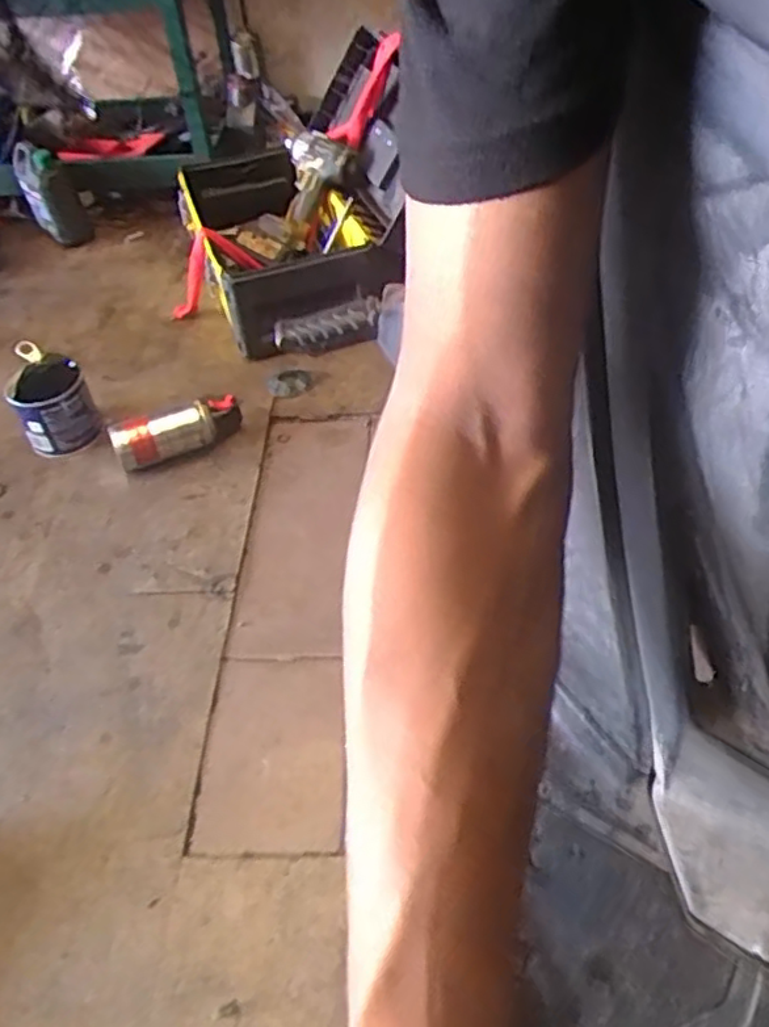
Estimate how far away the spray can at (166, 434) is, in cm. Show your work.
Edges: (114, 452), (241, 412)
True span ~ 18.5 cm
Span in pixels = sqrt((241 - 114)**2 + (452 - 412)**2) = 133 px
Focal length ~ 750 px
Depth = focal length * true span / span in pixels = 750 * 18.5 / 133 = 104.3 cm
